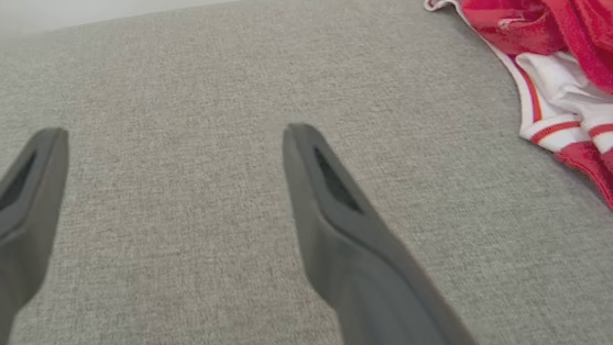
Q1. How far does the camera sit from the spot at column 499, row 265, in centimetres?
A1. About 20.1 centimetres.

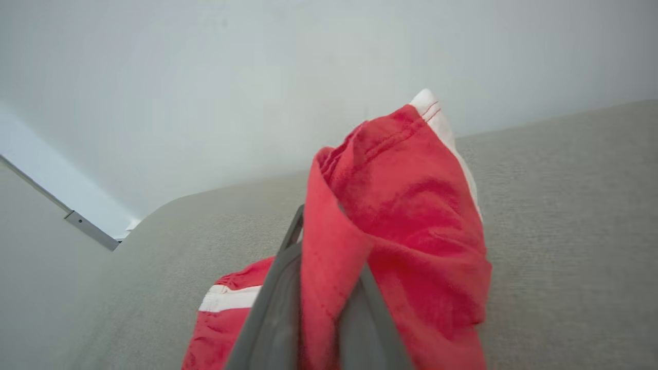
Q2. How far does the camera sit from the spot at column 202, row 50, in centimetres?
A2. About 47.9 centimetres.

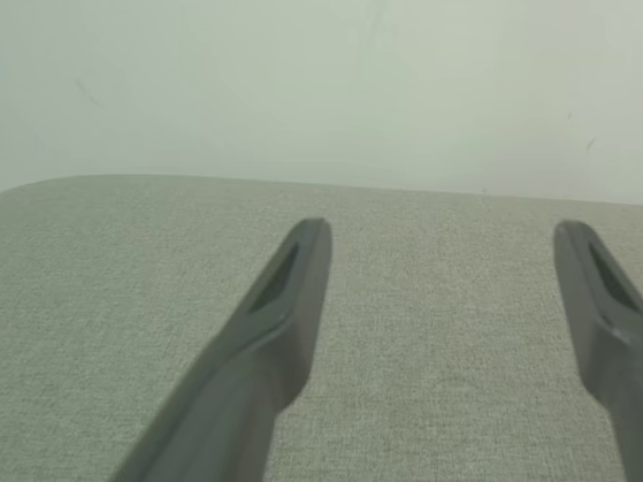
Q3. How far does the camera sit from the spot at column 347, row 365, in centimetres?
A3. About 28.6 centimetres.

